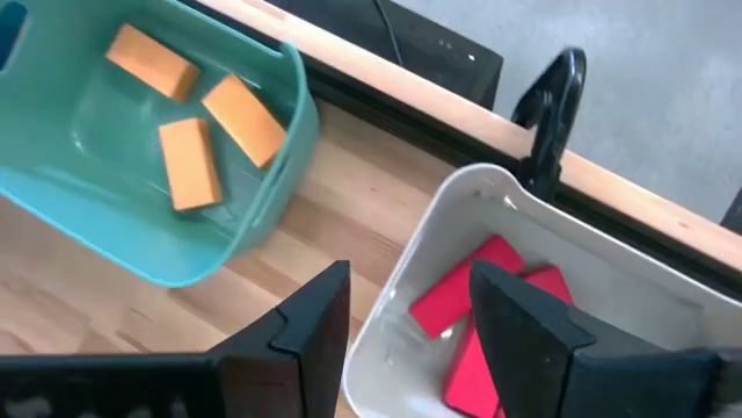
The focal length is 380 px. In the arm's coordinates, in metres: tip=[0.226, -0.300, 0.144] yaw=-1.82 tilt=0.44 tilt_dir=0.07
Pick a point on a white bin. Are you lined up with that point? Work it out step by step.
White bin: pixel (627, 289)
Going straight down, the gripper lands at: (426, 250)
Gap right in the picture: about 0.130 m
Gap up in the picture: about -0.025 m
Picture right, in the arm's axes = (cos(yaw), sin(yaw)) = (cos(-1.82), sin(-1.82)) = (-0.247, -0.969)
Picture up, in the arm's axes = (-sin(yaw), cos(yaw)) = (0.969, -0.247)
Move = gap right * picture right + gap up * picture up = 0.130 * (-0.247, -0.969) + (-0.025) * (0.969, -0.247) = (-0.056, -0.120) m
Goal = tip + move = (0.226, -0.300) + (-0.056, -0.120) = (0.170, -0.420) m
Distance to move = sqrt((-0.056)^2 + (-0.120)^2) = 0.132 m
Lined up (within 0.02 m)? 0.132 >= 0.02, so no
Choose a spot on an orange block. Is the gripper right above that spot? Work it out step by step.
Orange block: pixel (251, 125)
Going straight down, the gripper lands at: (426, 250)
Gap right in the picture: about -0.109 m
Gap up in the picture: about 0.081 m
Picture right, in the arm's axes = (cos(yaw), sin(yaw)) = (cos(-1.82), sin(-1.82)) = (-0.247, -0.969)
Picture up, in the arm's axes = (-sin(yaw), cos(yaw)) = (0.969, -0.247)
Move = gap right * picture right + gap up * picture up = -0.109 * (-0.247, -0.969) + 0.081 * (0.969, -0.247) = (0.105, 0.086) m
Goal = tip + move = (0.226, -0.300) + (0.105, 0.086) = (0.331, -0.214) m
Distance to move = sqrt(0.105^2 + 0.086^2) = 0.136 m
Lined up (within 0.02 m)? 0.136 >= 0.02, so no
